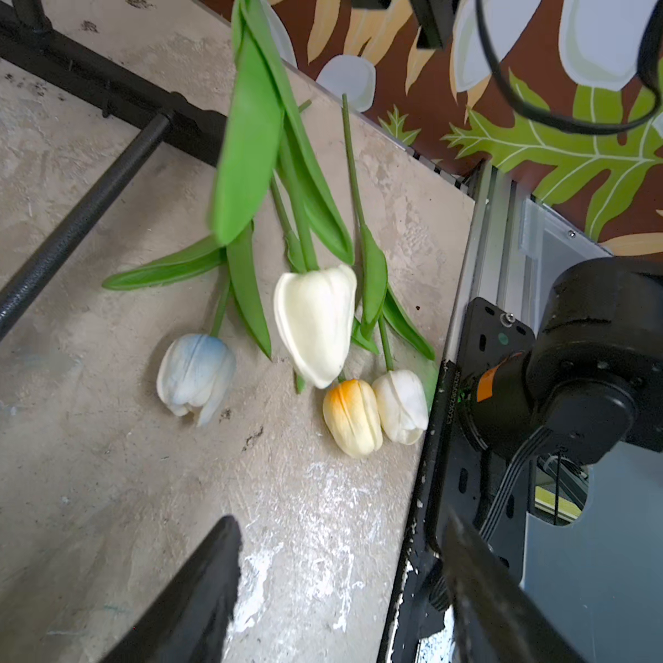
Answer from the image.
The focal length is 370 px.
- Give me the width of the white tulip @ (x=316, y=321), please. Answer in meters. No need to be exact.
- 0.03 m
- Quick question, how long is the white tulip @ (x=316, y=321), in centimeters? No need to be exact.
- Estimated 4 cm.
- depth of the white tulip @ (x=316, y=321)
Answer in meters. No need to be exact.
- Roughly 0.15 m from the viewpoint.
